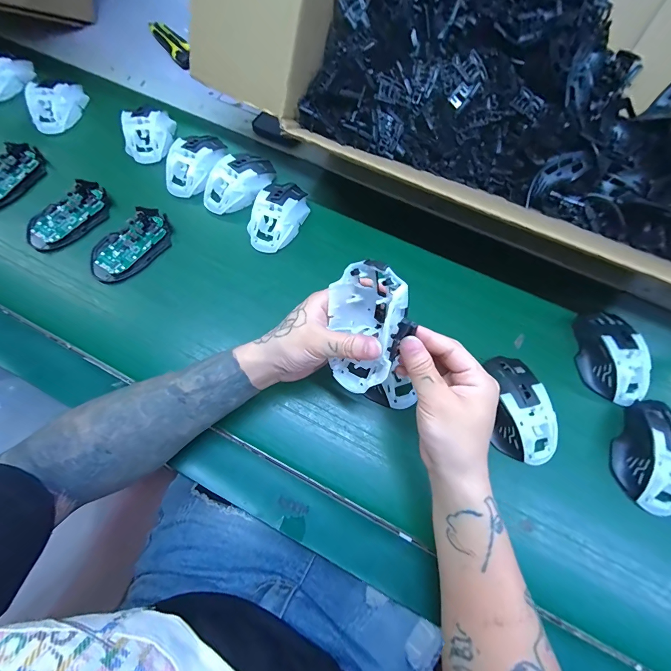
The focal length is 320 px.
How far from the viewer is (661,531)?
0.32m

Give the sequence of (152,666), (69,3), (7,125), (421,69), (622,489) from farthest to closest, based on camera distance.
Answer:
(69,3) → (7,125) → (421,69) → (622,489) → (152,666)

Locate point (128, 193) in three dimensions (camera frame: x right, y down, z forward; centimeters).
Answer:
(-29.7, -20.4, 45.4)

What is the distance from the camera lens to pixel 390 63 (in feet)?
1.25

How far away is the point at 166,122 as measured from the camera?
48.8 centimetres

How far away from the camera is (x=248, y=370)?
0.958ft

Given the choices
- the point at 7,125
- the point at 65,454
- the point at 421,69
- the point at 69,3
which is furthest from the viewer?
the point at 69,3

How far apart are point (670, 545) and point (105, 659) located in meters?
0.50

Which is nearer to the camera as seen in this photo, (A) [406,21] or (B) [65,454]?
(B) [65,454]

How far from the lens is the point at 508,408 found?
13.10 inches

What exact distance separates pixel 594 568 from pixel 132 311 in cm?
58.6

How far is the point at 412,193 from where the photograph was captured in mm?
478

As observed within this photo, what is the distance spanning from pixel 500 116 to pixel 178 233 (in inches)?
17.55

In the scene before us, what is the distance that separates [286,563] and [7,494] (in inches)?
12.67

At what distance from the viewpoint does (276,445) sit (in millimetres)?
342

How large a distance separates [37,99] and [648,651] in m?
1.00

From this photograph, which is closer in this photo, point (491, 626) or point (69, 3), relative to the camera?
point (491, 626)

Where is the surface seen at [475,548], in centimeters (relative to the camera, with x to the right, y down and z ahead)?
(10.4, 15.7, 23.3)

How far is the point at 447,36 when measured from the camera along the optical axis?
0.38 m

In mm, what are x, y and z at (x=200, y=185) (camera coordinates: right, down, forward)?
(-194, -215, 452)

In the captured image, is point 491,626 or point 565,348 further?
point 565,348

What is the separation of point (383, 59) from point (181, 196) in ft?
1.05

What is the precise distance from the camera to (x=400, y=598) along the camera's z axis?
304 millimetres
